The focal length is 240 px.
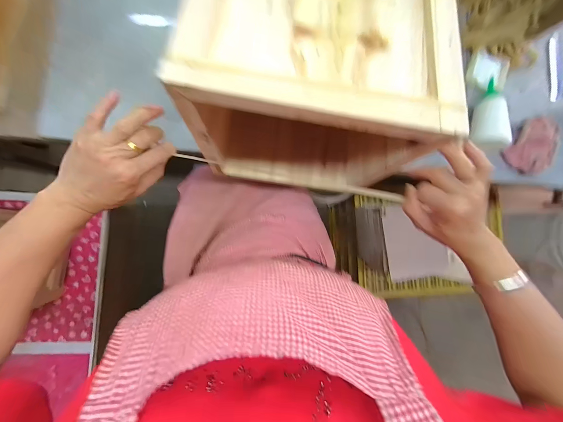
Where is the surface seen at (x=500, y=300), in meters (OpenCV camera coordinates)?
(0.281, 0.115, 0.304)

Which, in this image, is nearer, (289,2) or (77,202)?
(289,2)

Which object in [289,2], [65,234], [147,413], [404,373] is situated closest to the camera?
[147,413]

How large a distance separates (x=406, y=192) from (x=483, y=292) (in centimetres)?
16.5

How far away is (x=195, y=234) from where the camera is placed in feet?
1.49

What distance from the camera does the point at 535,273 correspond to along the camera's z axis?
1127 millimetres

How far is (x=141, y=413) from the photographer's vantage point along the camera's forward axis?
142 millimetres

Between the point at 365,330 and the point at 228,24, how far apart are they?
284mm

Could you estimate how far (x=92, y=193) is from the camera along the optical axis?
28.4 centimetres

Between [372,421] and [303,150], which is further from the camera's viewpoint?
[303,150]

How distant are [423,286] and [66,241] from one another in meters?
1.01

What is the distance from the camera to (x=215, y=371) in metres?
0.17

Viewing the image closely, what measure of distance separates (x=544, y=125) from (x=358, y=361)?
626 millimetres

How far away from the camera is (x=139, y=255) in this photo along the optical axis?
1036 millimetres

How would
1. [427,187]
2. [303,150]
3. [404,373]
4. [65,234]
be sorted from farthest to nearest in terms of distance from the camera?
[303,150]
[427,187]
[65,234]
[404,373]

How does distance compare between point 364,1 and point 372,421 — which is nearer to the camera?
point 372,421

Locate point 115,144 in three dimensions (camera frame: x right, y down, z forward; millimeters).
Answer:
(-189, -75, 271)

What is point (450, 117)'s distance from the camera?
0.21 metres

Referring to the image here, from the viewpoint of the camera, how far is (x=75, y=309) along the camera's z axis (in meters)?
0.63

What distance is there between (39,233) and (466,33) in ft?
2.58

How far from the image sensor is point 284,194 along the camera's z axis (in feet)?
1.72

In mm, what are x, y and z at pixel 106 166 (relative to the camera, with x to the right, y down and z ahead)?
(-201, -51, 273)

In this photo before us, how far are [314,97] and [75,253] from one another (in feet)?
2.46
